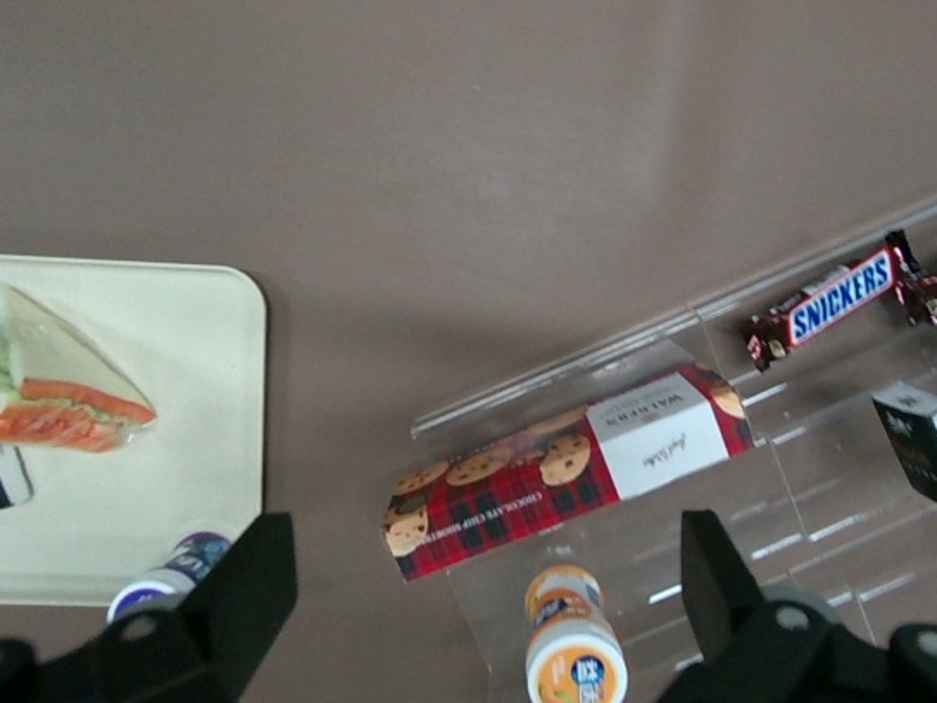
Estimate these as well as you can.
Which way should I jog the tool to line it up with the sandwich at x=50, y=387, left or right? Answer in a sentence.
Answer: For the sandwich at x=50, y=387, it's left.
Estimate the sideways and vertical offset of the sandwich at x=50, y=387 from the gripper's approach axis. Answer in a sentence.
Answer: Move 0.305 meters left and 0.045 meters down.
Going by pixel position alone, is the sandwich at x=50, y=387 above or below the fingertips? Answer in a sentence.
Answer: In the photo, the sandwich at x=50, y=387 is above the fingertips.
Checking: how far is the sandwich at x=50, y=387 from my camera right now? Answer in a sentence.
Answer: It's roughly 0.426 meters from the lens.
